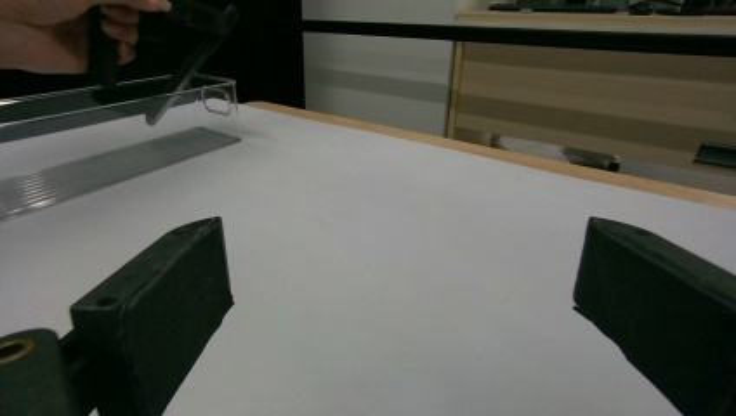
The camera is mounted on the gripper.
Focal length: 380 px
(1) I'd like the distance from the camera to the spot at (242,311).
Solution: From where the picture was taken, the spot at (242,311) is about 220 millimetres away.
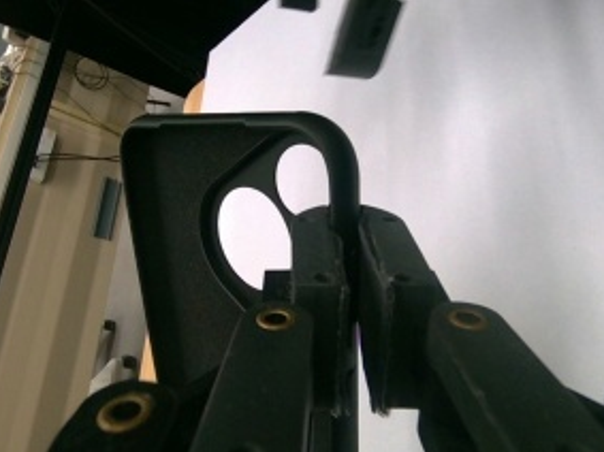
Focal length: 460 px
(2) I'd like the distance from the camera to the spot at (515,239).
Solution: From where the picture was taken, the spot at (515,239) is about 241 millimetres away.
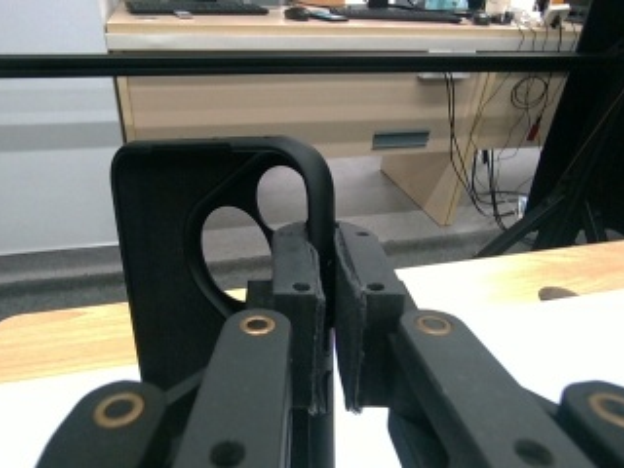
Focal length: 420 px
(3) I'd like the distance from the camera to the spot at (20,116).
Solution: From where the picture was taken, the spot at (20,116) is about 1079 millimetres away.
